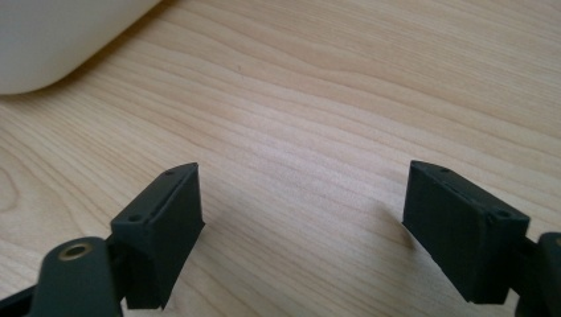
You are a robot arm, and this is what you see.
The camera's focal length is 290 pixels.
Give me the range from the camera to point (x=262, y=57). [cm] A rough figure will do. Reply in plain English.
Answer:
The depth is 15 centimeters.
Guess how far point (x=94, y=145) is from the lens. [cm] A rough figure will do. Reply in plain English.
Answer:
13 centimeters, roughly.
Distance of point (x=308, y=223) from the lens, in cm? A rough figure will do. Reply in plain English.
Answer:
11 centimeters or so.
In three-dimensional space, how far apart are point (x=242, y=15) and point (x=261, y=192), in cm? A rough figure will do. Reply in plain English.
Answer:
The distance is about 11 centimeters.
